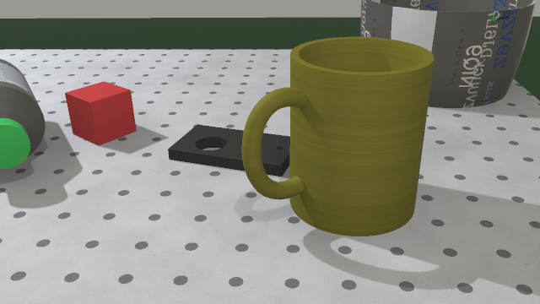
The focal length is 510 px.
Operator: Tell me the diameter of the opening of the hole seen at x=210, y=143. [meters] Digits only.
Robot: 0.023
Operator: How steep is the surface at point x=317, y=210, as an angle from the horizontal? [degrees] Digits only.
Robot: 90
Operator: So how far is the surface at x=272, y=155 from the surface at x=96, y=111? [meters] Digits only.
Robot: 0.139
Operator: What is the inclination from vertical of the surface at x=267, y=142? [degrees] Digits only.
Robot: 90
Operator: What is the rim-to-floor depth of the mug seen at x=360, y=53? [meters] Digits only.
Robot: 0.090
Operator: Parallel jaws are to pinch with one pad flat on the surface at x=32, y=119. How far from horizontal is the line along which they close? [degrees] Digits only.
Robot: 11
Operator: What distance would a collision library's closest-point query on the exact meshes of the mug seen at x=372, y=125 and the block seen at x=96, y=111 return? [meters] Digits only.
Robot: 0.157
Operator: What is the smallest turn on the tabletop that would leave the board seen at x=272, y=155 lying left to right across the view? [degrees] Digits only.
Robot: 19
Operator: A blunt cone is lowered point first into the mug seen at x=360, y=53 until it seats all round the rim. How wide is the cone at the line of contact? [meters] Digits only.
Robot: 0.067
